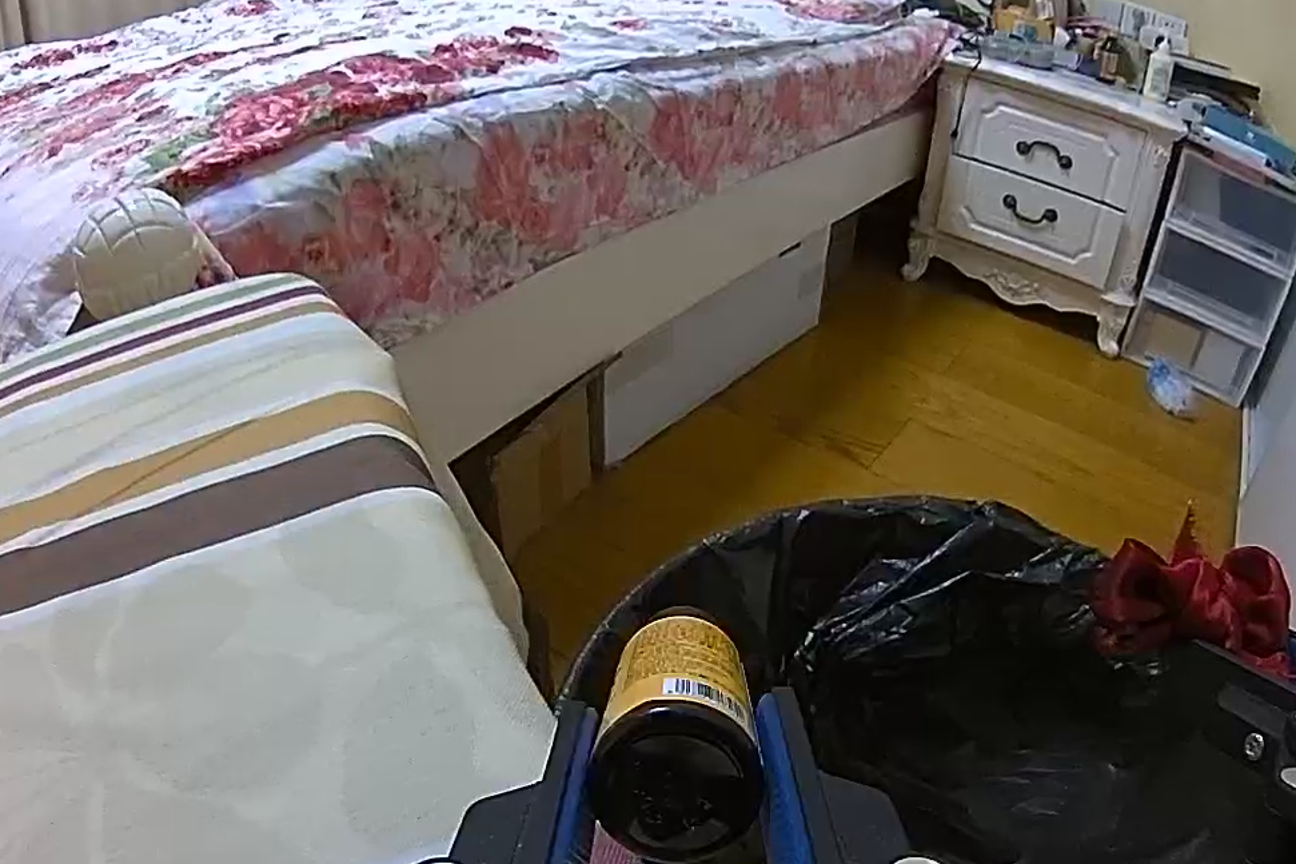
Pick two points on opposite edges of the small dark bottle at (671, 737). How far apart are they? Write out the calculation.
Physical size ≈ 2.1 cm
Edges: (594, 751), (752, 724)
Apparent size = √((752 - 594)² + (751 - 724)²) = 160 px
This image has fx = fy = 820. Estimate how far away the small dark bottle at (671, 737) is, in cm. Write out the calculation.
Distance = focal length × physical size / apparent size = 820 × 2.1 / 160 = 10.8 cm
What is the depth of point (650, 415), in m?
1.260
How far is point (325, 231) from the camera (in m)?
0.589
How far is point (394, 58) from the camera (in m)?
0.710
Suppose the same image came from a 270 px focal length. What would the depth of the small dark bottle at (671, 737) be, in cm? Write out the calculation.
Distance = focal length × physical size / apparent size = 270 × 2.1 / 160 = 3.5 cm
